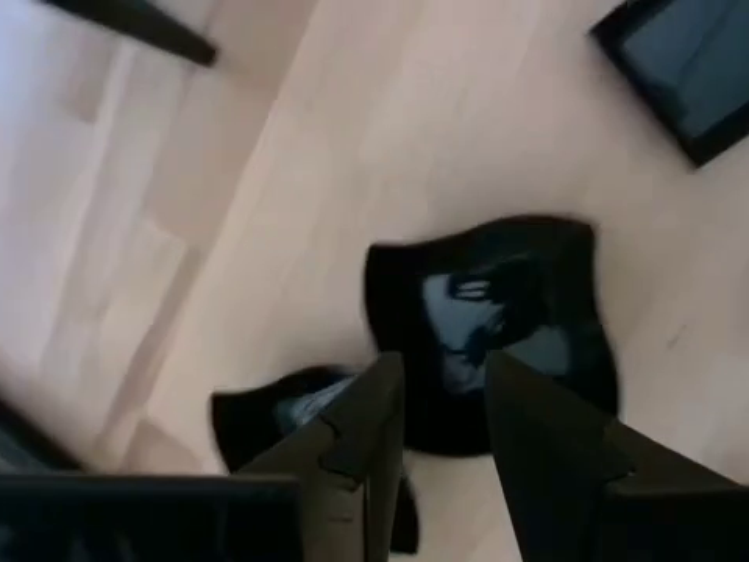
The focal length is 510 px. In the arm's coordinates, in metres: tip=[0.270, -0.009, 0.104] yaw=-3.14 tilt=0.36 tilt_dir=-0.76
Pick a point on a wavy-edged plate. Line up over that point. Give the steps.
Wavy-edged plate: pixel (511, 305)
Spot straight below the gripper: (471, 311)
Gap right in the picture ~ 0.015 m
Gap up in the picture ~ 0.003 m
Picture right, in the arm's axes = (cos(yaw), sin(yaw)) = (cos(-3.14), sin(-3.14)) = (-1.000, -0.002)
Picture up, in the arm's axes = (-sin(yaw), cos(yaw)) = (0.002, -1.000)
Move = gap right * picture right + gap up * picture up = 0.015 * (-1.000, -0.002) + 0.003 * (0.002, -1.000) = (-0.015, -0.003) m
Target = tip + move = (0.270, -0.009) + (-0.015, -0.003) = (0.255, -0.012) m
Distance to move = sqrt((-0.015)**2 + (-0.003)**2) = 0.015 m
Lined up already (within 0.02 m)? 0.015 < 0.02, so yes
